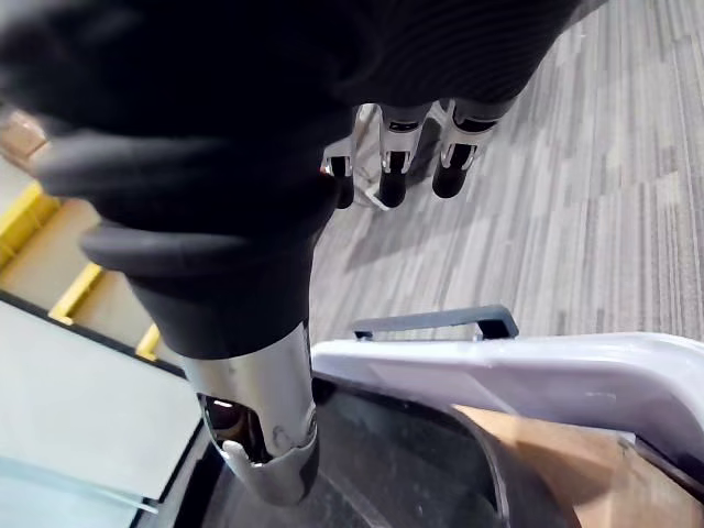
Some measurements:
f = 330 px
Q1. How far does the camera sit from the spot at pixel (506, 261)? (in inches)
A1. 36.1 inches

Q2. How far away does the spot at pixel (508, 303) sit from the point where this was shot? (in inches)
A2. 33.0 inches

Q3. How far from the spot at pixel (595, 482) is the spot at pixel (605, 154)? (in inches)
A3. 39.0 inches

Q4. Of the spot at pixel (260, 472) and the spot at pixel (598, 240), which is a longer way from the camera?
A4. The spot at pixel (598, 240)

Q5. Find the distance between the spot at pixel (595, 482) and the camera. (in inches)
A5. 4.8 inches

Q6. Please compute the straight-line distance between the spot at pixel (506, 261) and the spot at pixel (508, 303). (in inches)
A6. 5.4 inches

Q7. Work out how far the spot at pixel (376, 57) is from the camera's viewpoint. (in inches)
A7. 2.3 inches

